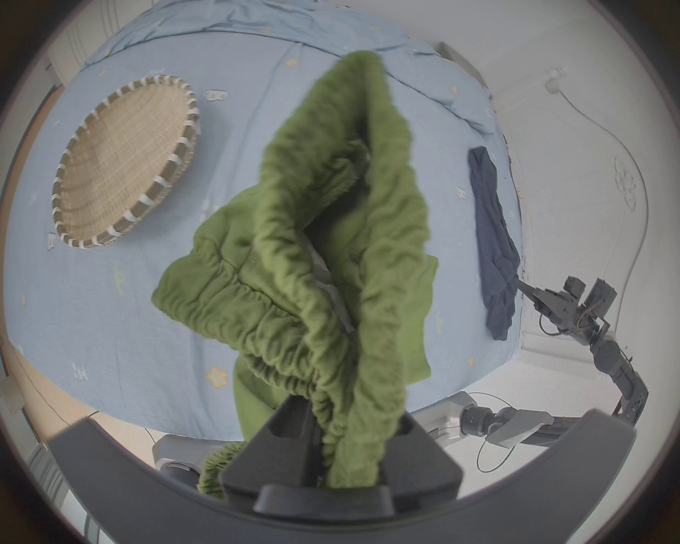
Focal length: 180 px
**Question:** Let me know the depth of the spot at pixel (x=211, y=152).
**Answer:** 217 mm

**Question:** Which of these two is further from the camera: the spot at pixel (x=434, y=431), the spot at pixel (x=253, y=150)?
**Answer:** The spot at pixel (x=434, y=431)

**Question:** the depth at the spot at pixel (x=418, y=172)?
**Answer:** 366 mm

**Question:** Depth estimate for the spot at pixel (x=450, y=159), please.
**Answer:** 417 mm

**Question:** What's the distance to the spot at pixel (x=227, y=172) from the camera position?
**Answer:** 228 mm

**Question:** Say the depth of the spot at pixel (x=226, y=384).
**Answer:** 224 mm

